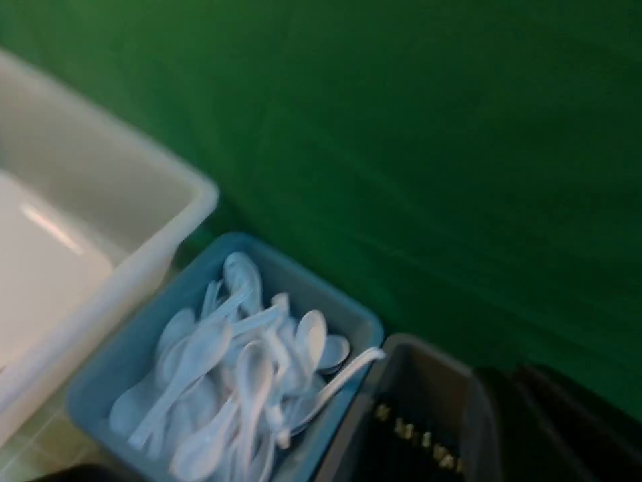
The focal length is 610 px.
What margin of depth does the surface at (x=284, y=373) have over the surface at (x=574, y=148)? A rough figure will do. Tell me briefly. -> 13 cm behind.
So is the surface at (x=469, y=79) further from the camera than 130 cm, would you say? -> No
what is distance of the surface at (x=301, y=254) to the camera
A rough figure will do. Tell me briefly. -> About 70 cm.
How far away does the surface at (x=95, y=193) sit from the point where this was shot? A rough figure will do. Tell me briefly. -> The surface at (x=95, y=193) sits about 73 cm away.
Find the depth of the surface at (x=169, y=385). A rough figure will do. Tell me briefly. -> Close to 60 cm.
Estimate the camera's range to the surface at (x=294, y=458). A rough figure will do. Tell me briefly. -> 61 cm from the camera.
